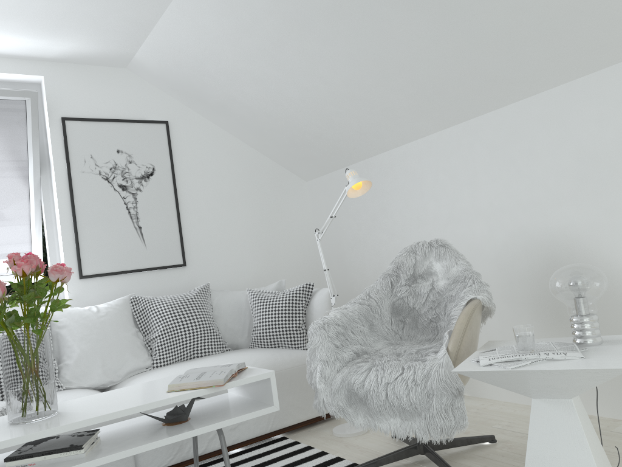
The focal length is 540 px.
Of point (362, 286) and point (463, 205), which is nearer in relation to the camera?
point (463, 205)

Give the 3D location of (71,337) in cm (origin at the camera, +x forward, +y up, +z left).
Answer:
(297, -57, 132)

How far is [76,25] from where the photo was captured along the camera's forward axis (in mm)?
3142

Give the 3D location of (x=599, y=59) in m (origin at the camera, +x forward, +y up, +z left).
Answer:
(2.43, 0.78, -1.30)

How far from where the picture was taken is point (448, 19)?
2499 millimetres

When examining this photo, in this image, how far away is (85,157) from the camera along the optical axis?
3.60 meters

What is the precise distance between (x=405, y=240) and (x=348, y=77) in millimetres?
1157

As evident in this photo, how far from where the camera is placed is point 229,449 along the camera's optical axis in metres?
2.81

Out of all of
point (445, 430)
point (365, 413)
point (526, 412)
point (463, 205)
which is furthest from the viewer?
point (463, 205)

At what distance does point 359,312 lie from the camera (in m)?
2.59

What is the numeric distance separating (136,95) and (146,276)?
1299 mm

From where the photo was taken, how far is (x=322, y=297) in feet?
10.8

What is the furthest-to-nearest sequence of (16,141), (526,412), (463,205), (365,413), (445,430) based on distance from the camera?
(16,141) → (463,205) → (526,412) → (365,413) → (445,430)

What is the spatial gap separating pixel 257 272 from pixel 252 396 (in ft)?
6.28

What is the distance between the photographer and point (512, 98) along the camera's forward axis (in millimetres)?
2838

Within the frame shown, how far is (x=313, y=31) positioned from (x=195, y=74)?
3.56 feet

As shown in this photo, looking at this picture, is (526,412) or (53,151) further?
(53,151)

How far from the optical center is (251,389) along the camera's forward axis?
2.34 metres

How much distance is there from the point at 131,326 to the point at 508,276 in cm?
217

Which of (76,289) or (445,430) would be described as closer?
(445,430)

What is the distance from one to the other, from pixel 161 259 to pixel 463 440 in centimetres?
233

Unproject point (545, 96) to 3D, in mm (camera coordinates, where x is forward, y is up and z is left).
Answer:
(2717, 688, -1181)

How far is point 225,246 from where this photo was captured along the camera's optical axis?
13.4 feet
